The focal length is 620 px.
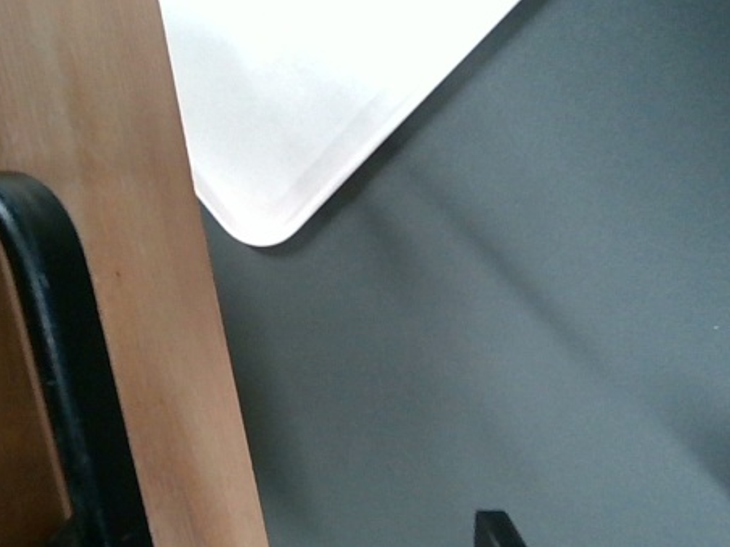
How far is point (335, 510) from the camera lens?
40.1 cm

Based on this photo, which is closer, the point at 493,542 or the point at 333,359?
the point at 493,542

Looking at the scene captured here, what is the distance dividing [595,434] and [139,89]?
0.283m

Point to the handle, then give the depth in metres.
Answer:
(67,341), 0.105 metres

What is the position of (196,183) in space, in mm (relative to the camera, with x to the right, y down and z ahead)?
(-107, -57, 390)

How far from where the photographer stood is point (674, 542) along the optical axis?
335 millimetres

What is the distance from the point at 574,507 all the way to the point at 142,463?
0.268 meters

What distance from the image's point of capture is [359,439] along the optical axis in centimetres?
38.7

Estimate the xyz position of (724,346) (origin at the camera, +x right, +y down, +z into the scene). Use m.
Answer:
(0.175, 0.036, 0.313)

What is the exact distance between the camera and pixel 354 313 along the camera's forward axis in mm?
374

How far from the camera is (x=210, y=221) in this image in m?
0.395

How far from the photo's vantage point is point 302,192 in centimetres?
36.9

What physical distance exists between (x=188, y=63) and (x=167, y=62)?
18.1cm

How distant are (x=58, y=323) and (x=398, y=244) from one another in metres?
0.265

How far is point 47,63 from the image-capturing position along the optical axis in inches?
6.15

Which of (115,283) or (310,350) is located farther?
(310,350)

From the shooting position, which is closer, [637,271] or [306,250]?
[637,271]

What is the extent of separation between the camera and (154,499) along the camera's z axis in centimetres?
17.0
